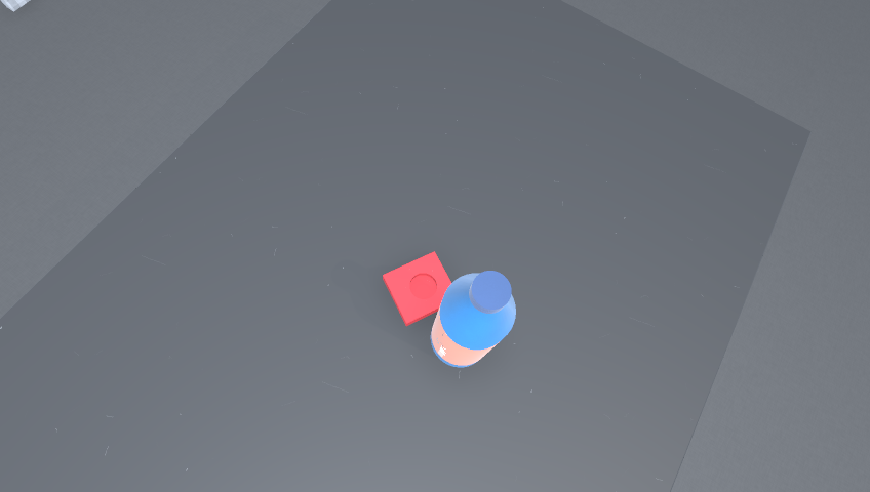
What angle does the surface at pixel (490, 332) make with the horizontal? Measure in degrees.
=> 63 degrees
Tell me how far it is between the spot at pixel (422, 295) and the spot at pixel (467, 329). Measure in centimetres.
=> 15.5cm
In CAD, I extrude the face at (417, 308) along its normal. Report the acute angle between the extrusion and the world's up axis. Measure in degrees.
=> 0 degrees
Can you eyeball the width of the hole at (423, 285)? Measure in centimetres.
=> 3.0cm
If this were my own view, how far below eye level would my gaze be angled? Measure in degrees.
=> 68 degrees
